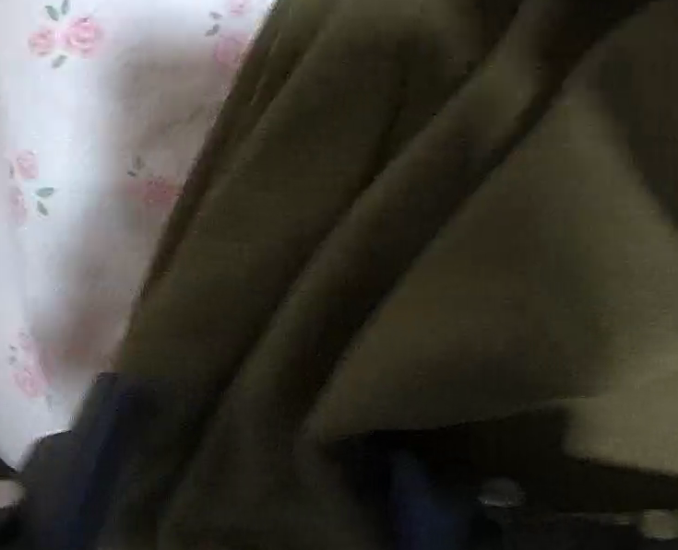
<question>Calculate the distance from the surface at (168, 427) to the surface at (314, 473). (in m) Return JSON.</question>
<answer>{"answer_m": 0.035}</answer>
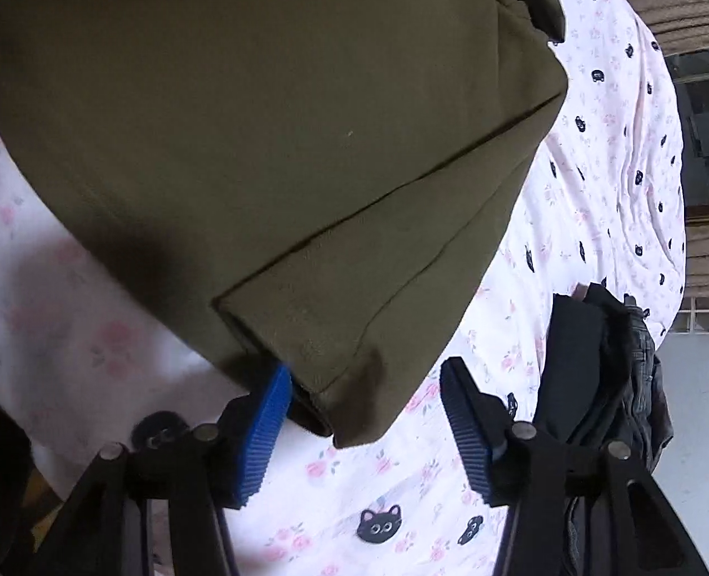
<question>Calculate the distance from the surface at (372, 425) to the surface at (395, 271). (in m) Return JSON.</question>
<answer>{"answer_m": 0.069}</answer>
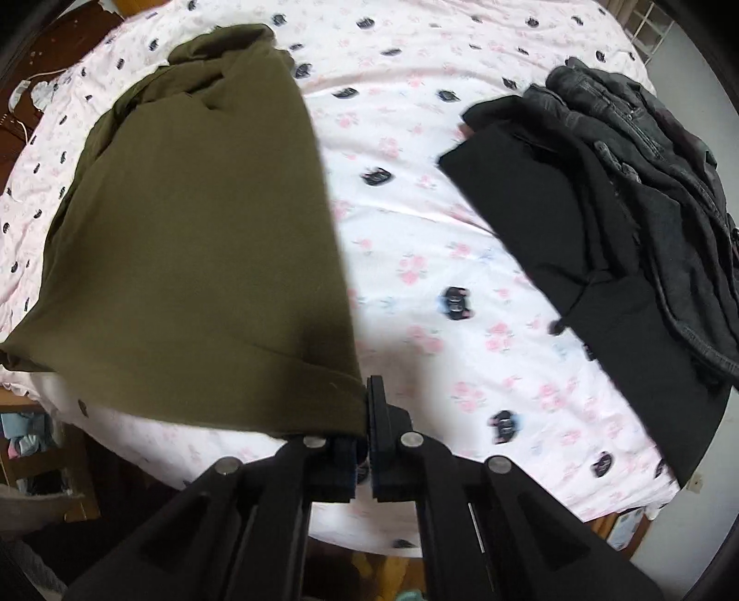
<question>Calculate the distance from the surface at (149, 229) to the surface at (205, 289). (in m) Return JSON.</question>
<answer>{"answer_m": 0.109}</answer>
